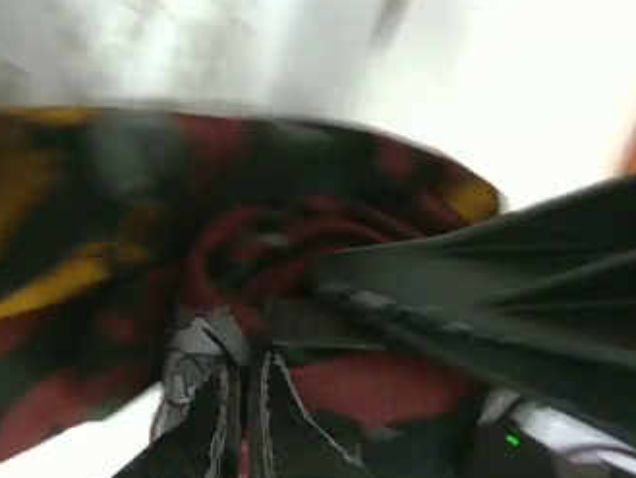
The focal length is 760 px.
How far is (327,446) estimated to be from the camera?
9.8 centimetres

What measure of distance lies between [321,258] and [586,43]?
0.221 m

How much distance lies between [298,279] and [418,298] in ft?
0.085

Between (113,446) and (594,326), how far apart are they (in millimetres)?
117

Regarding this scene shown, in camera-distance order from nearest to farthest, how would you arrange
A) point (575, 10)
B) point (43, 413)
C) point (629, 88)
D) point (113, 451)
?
point (43, 413) → point (113, 451) → point (575, 10) → point (629, 88)

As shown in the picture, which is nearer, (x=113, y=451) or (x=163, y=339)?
(x=163, y=339)

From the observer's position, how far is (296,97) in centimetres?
17.6

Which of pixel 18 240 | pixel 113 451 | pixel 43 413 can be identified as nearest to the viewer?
pixel 18 240

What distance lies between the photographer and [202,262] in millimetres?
150

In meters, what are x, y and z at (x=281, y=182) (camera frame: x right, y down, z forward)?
(-0.008, -0.012, 0.169)

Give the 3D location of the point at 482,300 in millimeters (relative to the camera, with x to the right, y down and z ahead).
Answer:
(31, 12, 147)

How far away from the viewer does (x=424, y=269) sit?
0.157 m

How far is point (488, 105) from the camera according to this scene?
27.3 centimetres

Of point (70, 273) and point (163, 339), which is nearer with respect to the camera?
point (70, 273)

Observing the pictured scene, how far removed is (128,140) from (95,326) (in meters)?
0.038

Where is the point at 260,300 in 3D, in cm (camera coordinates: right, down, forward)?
(-1.2, 1.3, 15.2)

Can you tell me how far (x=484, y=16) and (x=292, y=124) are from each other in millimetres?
94

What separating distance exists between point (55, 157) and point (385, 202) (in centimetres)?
8.7

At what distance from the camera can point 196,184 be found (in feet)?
0.496

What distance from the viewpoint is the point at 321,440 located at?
99mm

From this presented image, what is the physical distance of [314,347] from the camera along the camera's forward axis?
0.147m

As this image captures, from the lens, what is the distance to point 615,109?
423 mm

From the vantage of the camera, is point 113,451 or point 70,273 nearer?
point 70,273
